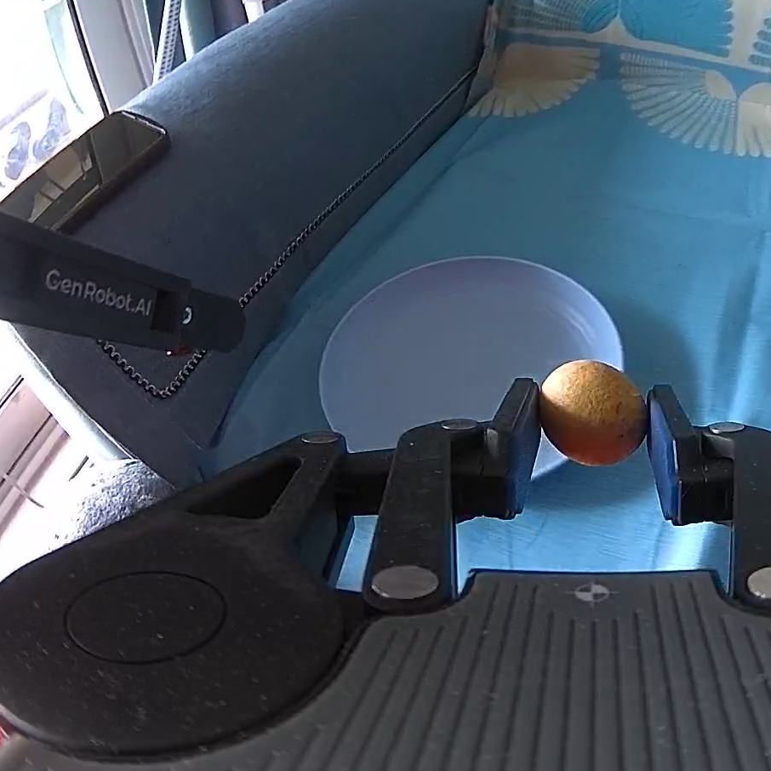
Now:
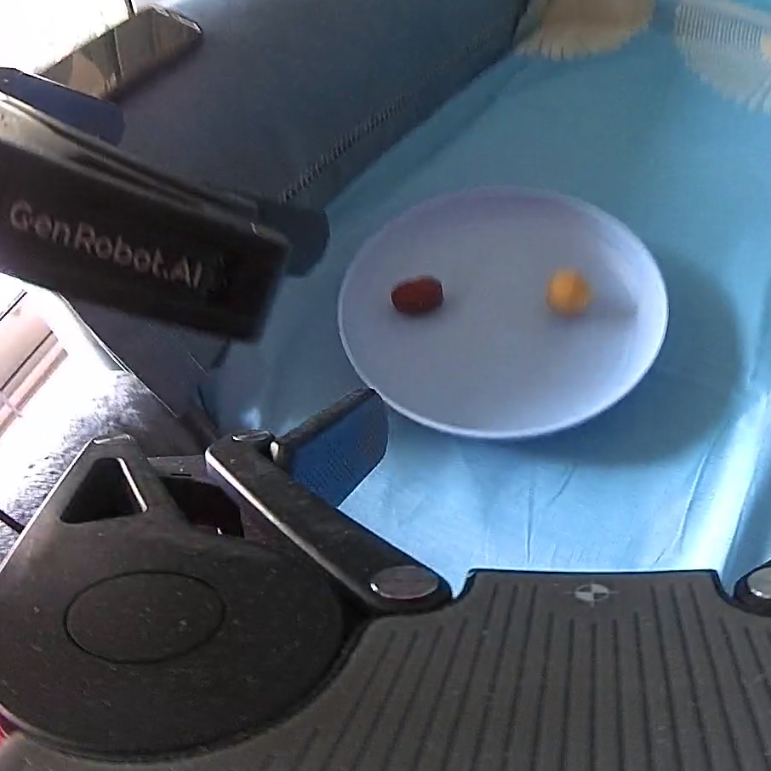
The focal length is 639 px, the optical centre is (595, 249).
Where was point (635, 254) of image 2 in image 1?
[590, 306]
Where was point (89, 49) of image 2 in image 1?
[69, 154]
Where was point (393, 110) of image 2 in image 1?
[355, 186]
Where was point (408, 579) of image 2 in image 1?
on the gripper
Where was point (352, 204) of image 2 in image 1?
[325, 281]
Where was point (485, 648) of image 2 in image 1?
on the gripper
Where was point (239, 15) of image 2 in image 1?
[201, 113]
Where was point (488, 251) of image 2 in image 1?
[453, 316]
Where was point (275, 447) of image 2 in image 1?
on the gripper
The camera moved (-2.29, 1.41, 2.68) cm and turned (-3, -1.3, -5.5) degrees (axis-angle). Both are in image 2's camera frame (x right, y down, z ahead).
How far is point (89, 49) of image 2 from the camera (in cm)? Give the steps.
Same point in image 1: (69, 154)
Lens distortion: too large to triangulate
Estimated depth ~ 30.3 cm
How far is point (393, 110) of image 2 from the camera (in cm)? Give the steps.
Same point in image 1: (355, 186)
Lens distortion: too large to triangulate
Estimated depth ~ 51.0 cm
